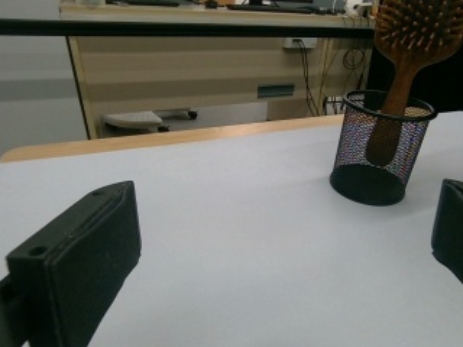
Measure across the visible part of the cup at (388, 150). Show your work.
Real size: about 7.4 cm
Endpoints: (340, 139), (416, 157)
Size in the image = sqrt((416 - 340)^2 + (157 - 139)^2) = 78 px
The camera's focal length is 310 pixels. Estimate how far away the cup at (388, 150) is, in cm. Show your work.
Distance = focal length * real size / size in the image = 310 * 7.4 / 78 = 29.4 cm
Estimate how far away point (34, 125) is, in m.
1.207
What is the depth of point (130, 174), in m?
0.349
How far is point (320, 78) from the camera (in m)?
1.635
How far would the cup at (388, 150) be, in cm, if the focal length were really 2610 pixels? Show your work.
Distance = focal length * real size / size in the image = 2610 * 7.4 / 78 = 247.6 cm
